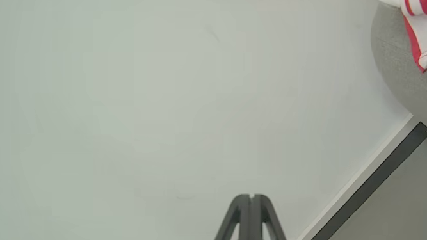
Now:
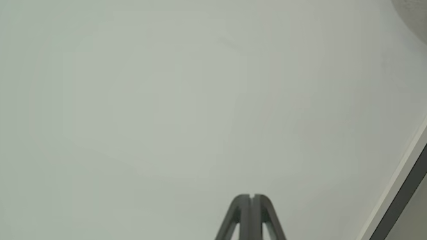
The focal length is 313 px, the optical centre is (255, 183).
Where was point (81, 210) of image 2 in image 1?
[9, 159]
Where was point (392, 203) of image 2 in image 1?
[326, 225]
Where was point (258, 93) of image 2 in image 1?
[229, 90]
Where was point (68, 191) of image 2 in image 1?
out of view
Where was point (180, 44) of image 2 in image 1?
[164, 18]
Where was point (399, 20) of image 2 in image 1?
[371, 62]
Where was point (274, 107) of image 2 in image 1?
[241, 107]
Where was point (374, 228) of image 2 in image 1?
out of view
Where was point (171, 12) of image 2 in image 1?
out of view
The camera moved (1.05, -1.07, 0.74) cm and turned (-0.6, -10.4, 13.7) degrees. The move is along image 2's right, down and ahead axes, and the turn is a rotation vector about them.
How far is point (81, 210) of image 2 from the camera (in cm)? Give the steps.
Match in image 1: (9, 159)
Lens distortion: too large to triangulate
Depth ≈ 66.5 cm
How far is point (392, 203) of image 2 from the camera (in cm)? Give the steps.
Match in image 1: (326, 225)
Lens distortion: small
With the camera's turn undone = (326, 225) rotated by (0.6, 10.4, -13.7) degrees = (397, 198)
Disparity in x = 397 - 392 = 5 px, too small to triangulate
Depth ≈ 72.7 cm
